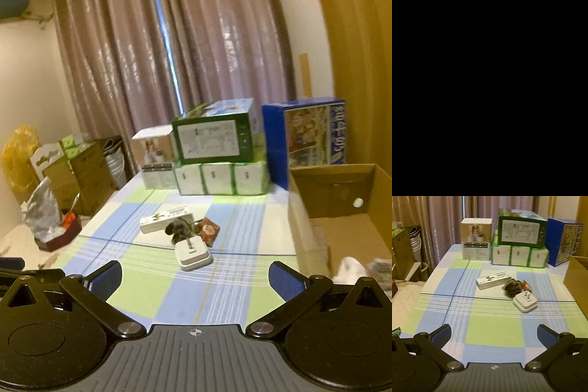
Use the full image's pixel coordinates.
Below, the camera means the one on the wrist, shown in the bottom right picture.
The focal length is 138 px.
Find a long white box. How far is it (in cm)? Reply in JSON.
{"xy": [493, 279], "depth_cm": 48.7}
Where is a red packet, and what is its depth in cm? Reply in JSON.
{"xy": [526, 286], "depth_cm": 46.9}
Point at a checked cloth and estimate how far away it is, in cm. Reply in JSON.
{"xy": [479, 307], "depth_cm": 42.1}
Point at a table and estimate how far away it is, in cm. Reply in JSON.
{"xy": [494, 334], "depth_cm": 35.0}
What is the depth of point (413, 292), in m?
0.860
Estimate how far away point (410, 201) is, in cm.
116.8
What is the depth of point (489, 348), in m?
0.317
